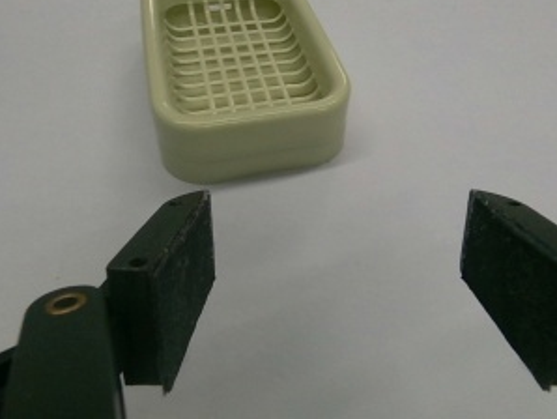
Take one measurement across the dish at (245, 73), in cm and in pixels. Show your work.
Real span ≈ 8.4 cm
Edge pixels: (150, 87), (336, 54)
Span in pixels = √((336 - 150)² + (87 - 54)²) = 189 px
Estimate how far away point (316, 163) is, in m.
0.19
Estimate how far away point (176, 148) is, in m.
0.17
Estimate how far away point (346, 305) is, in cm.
15.0
